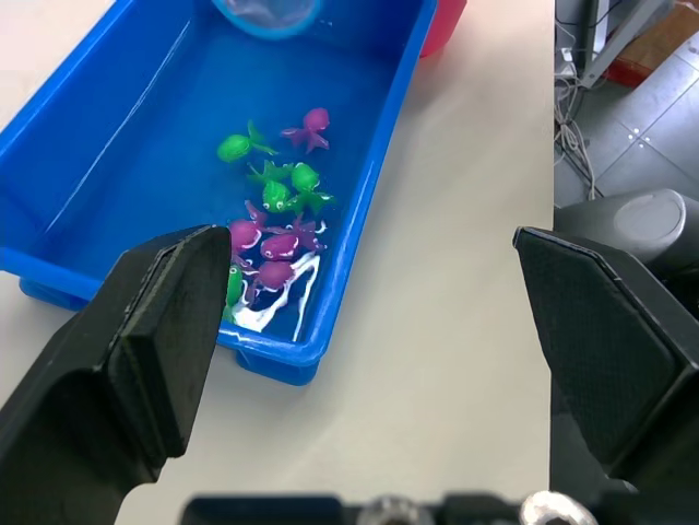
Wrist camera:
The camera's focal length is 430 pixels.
1. Depth-wise, how much farther is the spot at 146,137 than the spot at 554,245?
1) 37.4 centimeters
2) 20.3 centimeters
2)
2. Looking at this photo, what's the depth of the spot at 282,253?
1) 25.4 centimeters
2) 9.5 centimeters
3) 15.6 centimeters
1)
3. Determine the distance from the spot at 189,20 to the spot at 664,311.
1) 36.6 centimeters
2) 24.6 centimeters
1)
